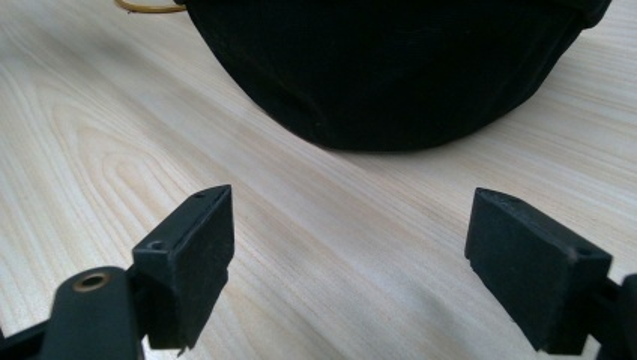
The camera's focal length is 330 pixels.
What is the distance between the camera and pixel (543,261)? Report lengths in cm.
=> About 6.6 cm
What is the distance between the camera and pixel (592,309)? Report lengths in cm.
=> About 6.1 cm
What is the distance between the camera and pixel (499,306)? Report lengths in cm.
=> About 10.9 cm
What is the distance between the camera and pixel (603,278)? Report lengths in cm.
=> About 6.0 cm
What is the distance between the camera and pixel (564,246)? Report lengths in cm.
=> About 6.2 cm
